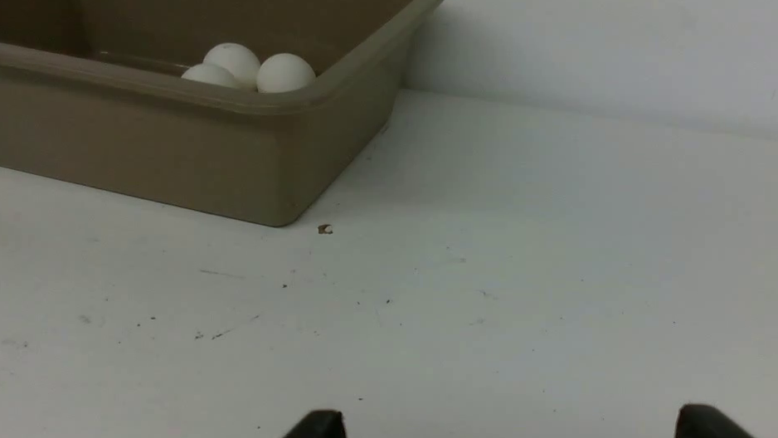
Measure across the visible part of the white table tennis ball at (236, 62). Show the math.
Actual size ≈ 3.5 cm
Edges: (214, 47), (256, 76)
Apparent size = √((256 - 214)² + (76 - 47)²) = 51 px
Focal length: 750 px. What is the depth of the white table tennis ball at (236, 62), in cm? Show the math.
Distance from the camera = focal length × actual size / apparent size = 750 × 3.5 / 51 = 51.5 cm
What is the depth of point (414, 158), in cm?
50.5
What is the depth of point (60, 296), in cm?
36.5
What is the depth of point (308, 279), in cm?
39.1
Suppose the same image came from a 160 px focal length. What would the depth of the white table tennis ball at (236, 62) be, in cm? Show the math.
Distance from the camera = focal length × actual size / apparent size = 160 × 3.5 / 51 = 11.0 cm
